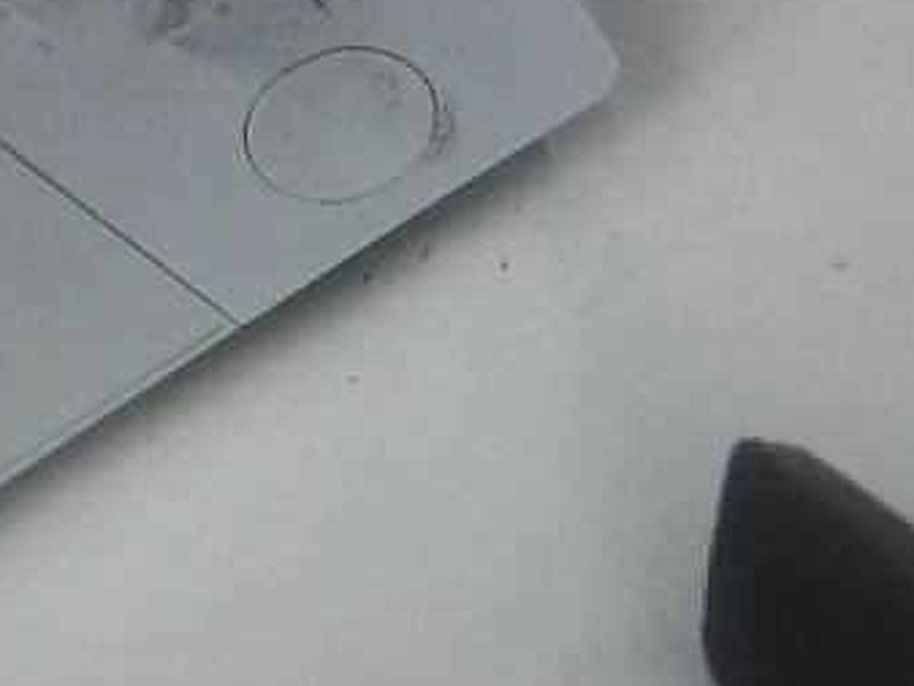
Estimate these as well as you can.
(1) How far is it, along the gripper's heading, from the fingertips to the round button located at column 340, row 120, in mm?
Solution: About 134 mm
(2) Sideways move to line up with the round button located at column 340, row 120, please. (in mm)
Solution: 7 mm right
